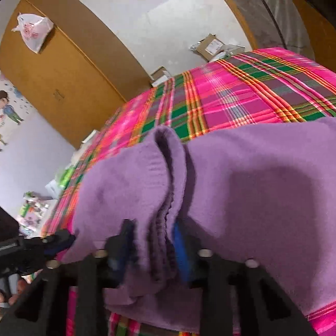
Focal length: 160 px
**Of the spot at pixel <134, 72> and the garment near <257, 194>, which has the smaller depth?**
I'd say the garment near <257, 194>.

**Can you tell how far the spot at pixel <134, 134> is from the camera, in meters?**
It's roughly 0.345 meters from the lens.

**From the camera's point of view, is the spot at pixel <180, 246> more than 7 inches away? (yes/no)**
no

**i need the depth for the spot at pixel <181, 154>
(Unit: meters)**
Maybe 0.148 meters.

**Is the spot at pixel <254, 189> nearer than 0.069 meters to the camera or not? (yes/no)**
no

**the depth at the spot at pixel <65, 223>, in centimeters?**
It's 26.0 centimeters away.

